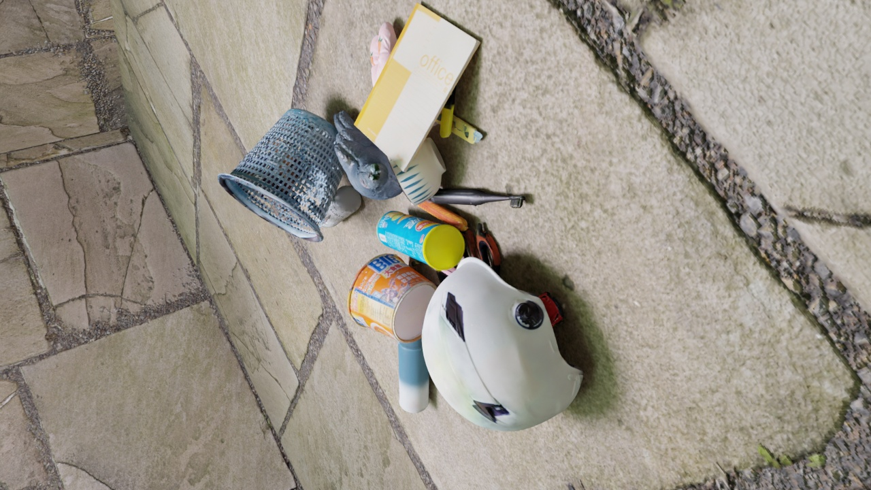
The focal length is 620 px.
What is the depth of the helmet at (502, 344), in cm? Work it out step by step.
Opposite edges: (461, 259), (550, 419)
Physical size: about 26.2 cm
Size in pixels = sqrt((550 - 461)^2 + (419 - 259)^2) = 183 px
Distance from the camera = focal length * physical size / size in pixels = 620 * 26.2 / 183 = 88.8 cm
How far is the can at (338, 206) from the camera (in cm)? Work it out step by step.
Opposite edges: (349, 185), (327, 227)
Physical size: about 10.2 cm
Size in pixels = sqrt((349 - 327)^2 + (227 - 185)^2) = 47 px
Distance from the camera = focal length * physical size / size in pixels = 620 * 10.2 / 47 = 134.6 cm
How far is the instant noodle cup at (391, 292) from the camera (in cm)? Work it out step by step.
Opposite edges: (352, 284), (424, 314)
Physical size: about 14.5 cm
Size in pixels = sqrt((424 - 352)^2 + (314 - 284)^2) = 78 px
Distance from the camera = focal length * physical size / size in pixels = 620 * 14.5 / 78 = 115.3 cm
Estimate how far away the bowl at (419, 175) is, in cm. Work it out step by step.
Opposite edges: (402, 191), (441, 156)
Physical size: about 8.1 cm
Size in pixels = sqrt((441 - 402)^2 + (191 - 156)^2) = 52 px
Distance from the camera = focal length * physical size / size in pixels = 620 * 8.1 / 52 = 96.6 cm
